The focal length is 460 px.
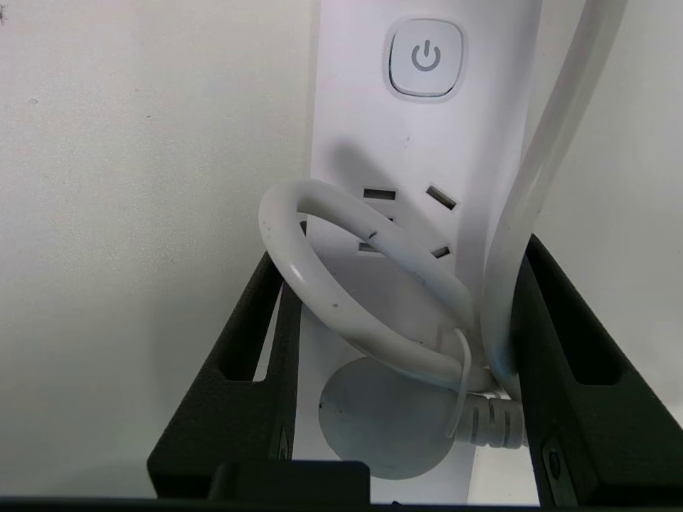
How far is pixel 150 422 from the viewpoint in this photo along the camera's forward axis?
0.157 m

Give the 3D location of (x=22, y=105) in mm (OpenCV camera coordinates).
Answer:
(-91, -43, 135)

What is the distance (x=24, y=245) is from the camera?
14.4cm

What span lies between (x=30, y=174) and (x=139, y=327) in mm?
55

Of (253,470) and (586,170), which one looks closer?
(253,470)

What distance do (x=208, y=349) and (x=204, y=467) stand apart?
8.5cm

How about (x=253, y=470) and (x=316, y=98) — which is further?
(x=316, y=98)

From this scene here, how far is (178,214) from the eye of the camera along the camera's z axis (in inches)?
5.63

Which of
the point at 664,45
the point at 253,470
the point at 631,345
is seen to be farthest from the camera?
the point at 631,345

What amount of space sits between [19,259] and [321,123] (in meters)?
0.102

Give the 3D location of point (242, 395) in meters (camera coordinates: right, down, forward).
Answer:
(-0.017, 0.025, 0.082)

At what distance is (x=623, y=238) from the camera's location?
146 mm

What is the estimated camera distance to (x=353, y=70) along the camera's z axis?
13.7 cm

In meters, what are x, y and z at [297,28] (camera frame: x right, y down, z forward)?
(-0.013, -0.066, 0.135)

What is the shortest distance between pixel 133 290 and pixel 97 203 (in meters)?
0.028

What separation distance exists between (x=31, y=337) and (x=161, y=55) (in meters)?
0.097

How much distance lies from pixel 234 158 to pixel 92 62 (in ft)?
0.153

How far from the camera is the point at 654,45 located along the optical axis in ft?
0.437

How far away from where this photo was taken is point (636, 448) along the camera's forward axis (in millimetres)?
68

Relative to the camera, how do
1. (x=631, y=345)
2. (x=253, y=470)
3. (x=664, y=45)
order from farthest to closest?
(x=631, y=345)
(x=664, y=45)
(x=253, y=470)

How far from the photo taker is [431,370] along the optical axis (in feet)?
0.368

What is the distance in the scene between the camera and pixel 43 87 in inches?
5.29
